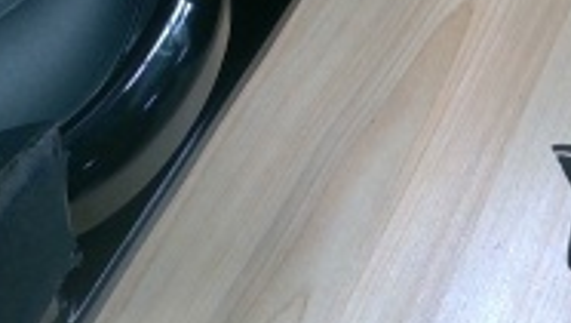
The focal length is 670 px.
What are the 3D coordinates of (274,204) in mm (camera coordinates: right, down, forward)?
(-4, 15, 235)

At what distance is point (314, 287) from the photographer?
0.22 meters

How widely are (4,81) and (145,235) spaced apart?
10.0 cm

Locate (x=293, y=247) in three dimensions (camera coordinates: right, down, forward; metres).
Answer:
(0.003, 0.030, 0.229)

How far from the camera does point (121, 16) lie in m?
0.14

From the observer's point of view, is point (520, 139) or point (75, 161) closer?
point (75, 161)

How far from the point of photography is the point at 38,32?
13.7 cm

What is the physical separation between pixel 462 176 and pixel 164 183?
109 millimetres

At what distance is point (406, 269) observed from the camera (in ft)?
0.76

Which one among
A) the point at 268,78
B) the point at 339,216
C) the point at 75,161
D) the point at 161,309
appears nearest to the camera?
the point at 75,161

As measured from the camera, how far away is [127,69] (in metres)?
0.13

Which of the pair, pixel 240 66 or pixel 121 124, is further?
pixel 240 66

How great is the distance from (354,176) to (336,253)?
0.03 m

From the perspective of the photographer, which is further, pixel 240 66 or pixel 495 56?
pixel 495 56

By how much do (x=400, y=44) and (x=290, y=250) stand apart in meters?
0.10

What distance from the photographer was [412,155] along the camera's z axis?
0.817 ft

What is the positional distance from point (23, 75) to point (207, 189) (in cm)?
10.7

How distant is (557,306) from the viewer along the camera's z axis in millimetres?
230

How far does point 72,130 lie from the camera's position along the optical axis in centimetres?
13.0

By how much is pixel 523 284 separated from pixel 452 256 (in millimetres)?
26

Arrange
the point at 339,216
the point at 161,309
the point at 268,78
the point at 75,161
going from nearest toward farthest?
the point at 75,161
the point at 161,309
the point at 339,216
the point at 268,78

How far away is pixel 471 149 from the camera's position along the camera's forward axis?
0.830ft

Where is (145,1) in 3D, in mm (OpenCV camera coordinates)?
(-29, -33, 138)
